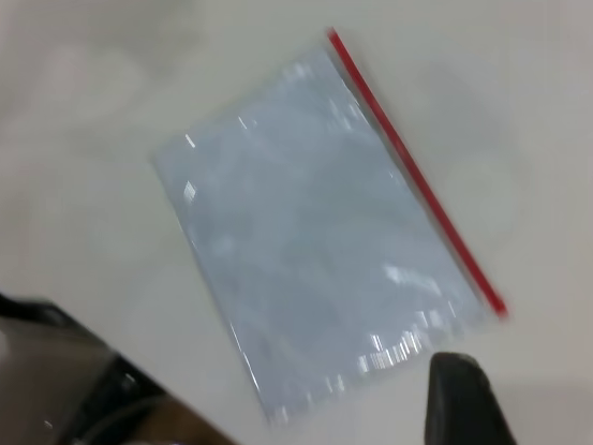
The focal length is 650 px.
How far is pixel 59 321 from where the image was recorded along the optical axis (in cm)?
67.7

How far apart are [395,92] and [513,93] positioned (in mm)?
110

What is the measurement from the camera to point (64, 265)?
69.1 centimetres

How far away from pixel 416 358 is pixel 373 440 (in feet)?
0.263

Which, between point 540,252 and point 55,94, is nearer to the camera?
point 540,252

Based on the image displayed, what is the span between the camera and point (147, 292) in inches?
26.01

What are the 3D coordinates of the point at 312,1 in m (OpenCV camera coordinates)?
(0.017, -0.236, 0.700)

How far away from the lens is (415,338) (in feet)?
1.931

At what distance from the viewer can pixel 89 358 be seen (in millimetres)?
660

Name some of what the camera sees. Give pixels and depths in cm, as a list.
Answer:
- zipper (410,171): 62.7 cm
- bag (314,235): 63.5 cm

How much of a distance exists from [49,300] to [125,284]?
0.286 ft

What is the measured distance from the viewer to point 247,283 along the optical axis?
63.8 centimetres

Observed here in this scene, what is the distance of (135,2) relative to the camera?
755 mm

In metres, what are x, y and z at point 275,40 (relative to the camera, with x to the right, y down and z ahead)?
(-0.023, -0.196, 0.700)

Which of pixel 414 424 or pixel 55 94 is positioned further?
pixel 55 94

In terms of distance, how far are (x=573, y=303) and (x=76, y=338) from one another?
0.474 m

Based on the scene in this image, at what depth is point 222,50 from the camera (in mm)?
712
